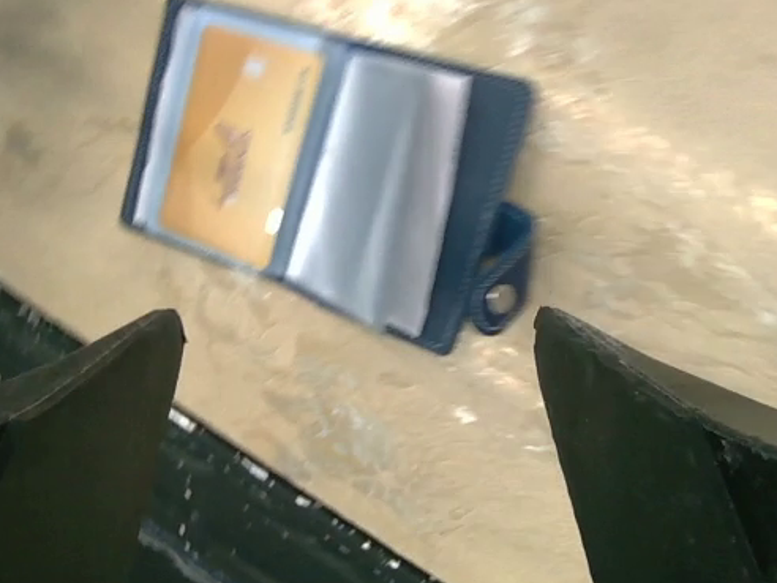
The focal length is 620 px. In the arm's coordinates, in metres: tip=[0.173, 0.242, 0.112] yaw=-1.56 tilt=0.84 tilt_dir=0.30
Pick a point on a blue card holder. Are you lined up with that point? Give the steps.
Blue card holder: at (482, 272)
Spot straight below the gripper: (423, 282)
Gap right in the image ≈ 0.021 m
Gap up in the image ≈ 0.004 m
Image right, in the arm's axes = (cos(yaw), sin(yaw)) = (cos(-1.56), sin(-1.56)) = (0.011, -1.000)
Image up, in the arm's axes = (-sin(yaw), cos(yaw)) = (1.000, 0.011)
Move = gap right × image right + gap up × image up = 0.021 × (0.011, -1.000) + 0.004 × (1.000, 0.011) = (0.004, -0.021) m
Target = tip + move = (0.173, 0.242) + (0.004, -0.021) = (0.177, 0.221) m
Length of the move = √(0.004² + (-0.021)²) = 0.021 m
Lined up (within 0.02 m)? 0.021 ≥ 0.02, so no
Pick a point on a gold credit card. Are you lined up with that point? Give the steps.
Gold credit card: at (255, 86)
Spot straight below the gripper: (423, 282)
Gap right in the image ≈ -0.066 m
Gap up in the image ≈ 0.074 m
Image right, in the arm's axes = (cos(yaw), sin(yaw)) = (cos(-1.56), sin(-1.56)) = (0.011, -1.000)
Image up, in the arm's axes = (-sin(yaw), cos(yaw)) = (1.000, 0.011)
Move = gap right × image right + gap up × image up = -0.066 × (0.011, -1.000) + 0.074 × (1.000, 0.011) = (0.073, 0.067) m
Target = tip + move = (0.173, 0.242) + (0.073, 0.067) = (0.246, 0.309) m
Length of the move = √(0.073² + 0.067²) = 0.099 m
Lined up (within 0.02 m)? 0.099 ≥ 0.02, so no
